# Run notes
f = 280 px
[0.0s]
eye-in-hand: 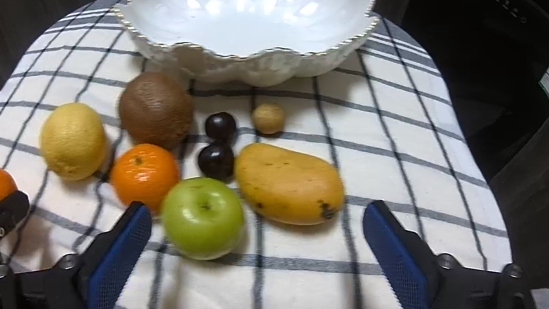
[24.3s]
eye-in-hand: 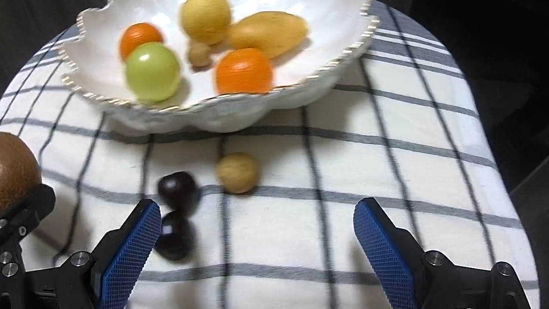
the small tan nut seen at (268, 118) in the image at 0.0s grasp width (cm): 2.7
